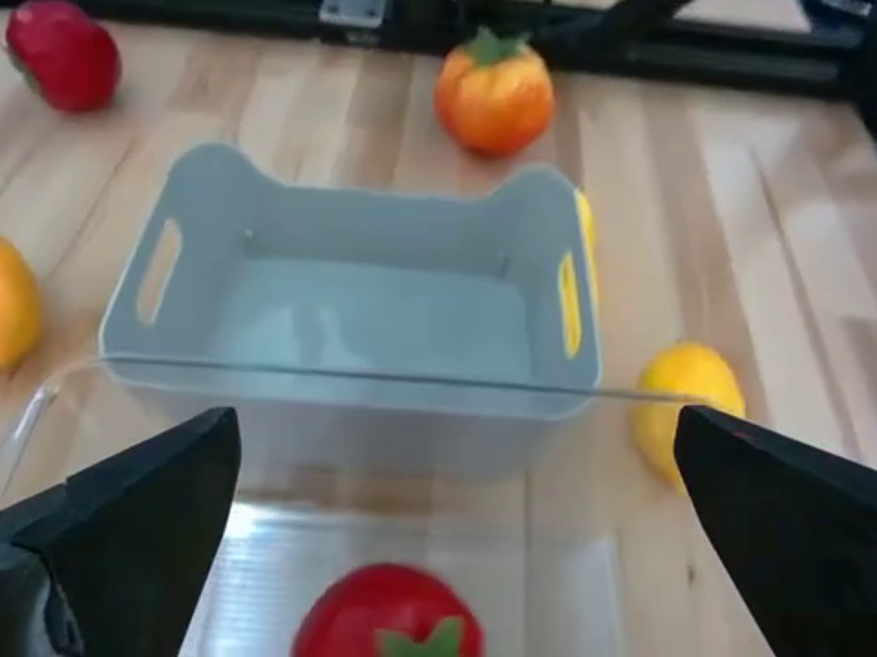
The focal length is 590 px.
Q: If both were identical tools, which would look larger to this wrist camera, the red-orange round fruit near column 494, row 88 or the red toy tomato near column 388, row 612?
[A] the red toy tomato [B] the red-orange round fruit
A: A
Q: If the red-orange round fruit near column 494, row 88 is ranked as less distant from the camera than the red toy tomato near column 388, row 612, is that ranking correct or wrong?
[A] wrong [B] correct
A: A
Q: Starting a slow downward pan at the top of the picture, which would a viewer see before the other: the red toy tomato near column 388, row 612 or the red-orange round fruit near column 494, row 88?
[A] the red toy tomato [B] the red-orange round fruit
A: B
